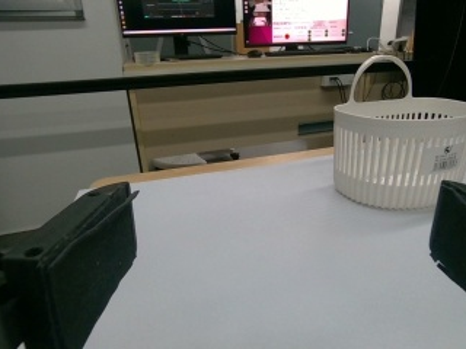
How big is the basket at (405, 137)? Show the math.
True size ≈ 15.6 cm
Edge pixels: (336, 106), (461, 179)
Size in the image = sqrt((461 - 336)^2 + (179 - 106)^2) = 145 px
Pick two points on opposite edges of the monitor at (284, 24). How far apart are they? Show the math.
True size ≈ 59.2 cm
Edge pixels: (243, 24), (347, 24)
Size in the image = 347 - 243 = 104 px
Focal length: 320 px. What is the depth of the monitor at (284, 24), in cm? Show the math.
Distance = focal length * true size / size in the image = 320 * 59.2 / 104 = 182.2 cm
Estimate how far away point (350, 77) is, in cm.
158.6
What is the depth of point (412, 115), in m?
0.416
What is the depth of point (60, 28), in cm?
115.4
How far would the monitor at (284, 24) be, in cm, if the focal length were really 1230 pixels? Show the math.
Distance = focal length * true size / size in the image = 1230 * 59.2 / 104 = 700.2 cm
